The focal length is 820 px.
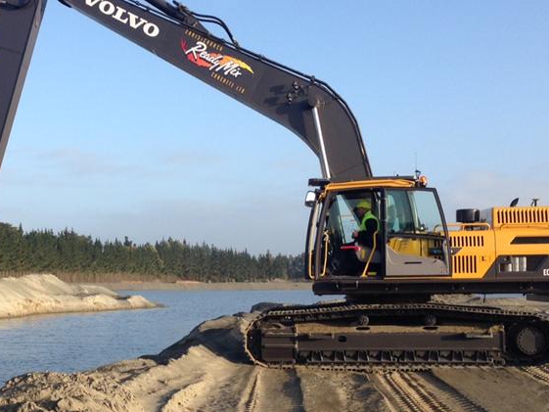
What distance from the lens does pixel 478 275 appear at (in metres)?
12.0

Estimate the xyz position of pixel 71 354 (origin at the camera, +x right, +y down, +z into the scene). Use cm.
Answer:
(-512, 376, 2032)

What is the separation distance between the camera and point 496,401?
9864 mm

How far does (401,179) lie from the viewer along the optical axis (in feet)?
39.3

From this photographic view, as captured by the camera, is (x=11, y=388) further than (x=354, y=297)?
No

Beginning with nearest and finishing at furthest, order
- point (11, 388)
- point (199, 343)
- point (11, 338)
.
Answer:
point (11, 388), point (199, 343), point (11, 338)

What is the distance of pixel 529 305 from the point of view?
3010 centimetres

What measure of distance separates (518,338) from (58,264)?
67376 millimetres

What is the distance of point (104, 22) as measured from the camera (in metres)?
12.5

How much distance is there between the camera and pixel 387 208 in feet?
38.8

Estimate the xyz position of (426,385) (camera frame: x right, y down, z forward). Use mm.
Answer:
(2067, 2453, 11342)

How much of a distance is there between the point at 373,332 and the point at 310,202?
2.40 metres

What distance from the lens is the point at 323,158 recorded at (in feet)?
40.9

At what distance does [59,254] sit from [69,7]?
66744 mm

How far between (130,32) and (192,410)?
5.99 m

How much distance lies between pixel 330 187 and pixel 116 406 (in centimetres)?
583

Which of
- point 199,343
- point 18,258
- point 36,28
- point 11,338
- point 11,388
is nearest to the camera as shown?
point 11,388

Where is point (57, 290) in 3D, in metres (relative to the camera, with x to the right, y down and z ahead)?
(-14.28, 5.52, 52.89)

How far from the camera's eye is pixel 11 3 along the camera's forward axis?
1169 cm

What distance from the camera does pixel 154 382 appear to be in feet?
35.5

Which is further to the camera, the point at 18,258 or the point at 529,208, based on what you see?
the point at 18,258

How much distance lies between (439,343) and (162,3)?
21.7ft

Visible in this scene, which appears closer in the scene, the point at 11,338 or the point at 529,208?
the point at 529,208
